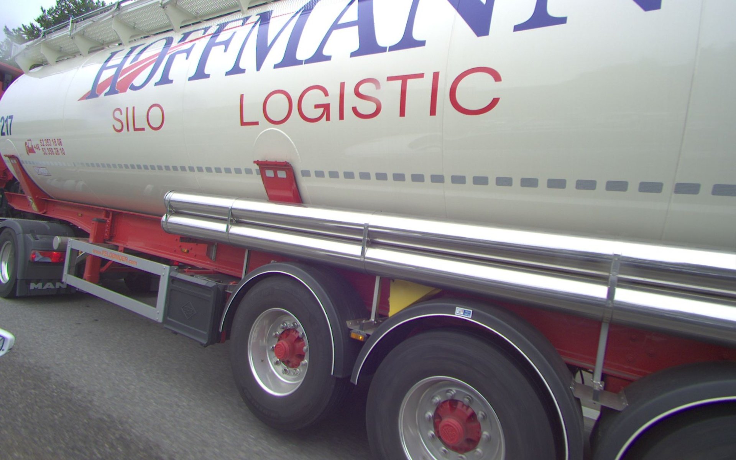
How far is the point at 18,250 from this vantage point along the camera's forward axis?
17.3 ft

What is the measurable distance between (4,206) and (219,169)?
6.49 metres

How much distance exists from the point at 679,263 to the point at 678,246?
330mm

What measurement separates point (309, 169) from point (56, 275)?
4104 mm

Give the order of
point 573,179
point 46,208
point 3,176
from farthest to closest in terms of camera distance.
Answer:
point 3,176, point 46,208, point 573,179

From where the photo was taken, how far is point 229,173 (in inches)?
129

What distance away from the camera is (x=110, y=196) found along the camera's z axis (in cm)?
482

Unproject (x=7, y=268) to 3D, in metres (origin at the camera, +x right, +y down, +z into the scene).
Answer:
(-5.12, 0.38, 5.34)

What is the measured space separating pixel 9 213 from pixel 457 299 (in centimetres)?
867

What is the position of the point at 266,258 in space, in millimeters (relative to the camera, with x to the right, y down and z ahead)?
(-929, 163, 3415)

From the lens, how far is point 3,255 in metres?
5.48

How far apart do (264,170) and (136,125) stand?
70.7 inches

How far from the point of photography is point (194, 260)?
13.2ft

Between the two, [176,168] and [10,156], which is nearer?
[176,168]

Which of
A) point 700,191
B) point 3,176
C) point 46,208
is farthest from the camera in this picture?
point 3,176

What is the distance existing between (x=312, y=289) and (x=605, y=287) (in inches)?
99.6

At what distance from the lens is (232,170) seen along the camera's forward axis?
127 inches

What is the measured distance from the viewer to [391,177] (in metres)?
2.35

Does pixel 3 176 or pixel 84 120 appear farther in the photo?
pixel 3 176

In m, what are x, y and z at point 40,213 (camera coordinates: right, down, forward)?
(-5.38, -0.43, 6.19)

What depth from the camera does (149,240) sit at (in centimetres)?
451

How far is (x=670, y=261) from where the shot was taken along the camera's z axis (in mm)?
1561

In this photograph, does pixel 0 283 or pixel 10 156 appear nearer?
pixel 0 283
